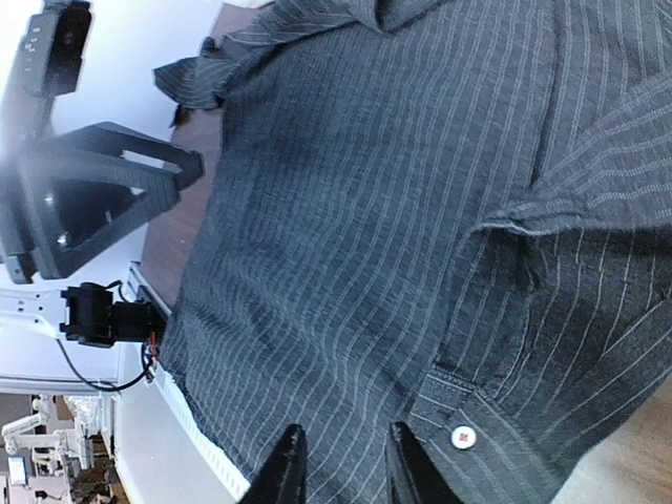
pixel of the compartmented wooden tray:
Not in this picture.
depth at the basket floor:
No basket floor in view.
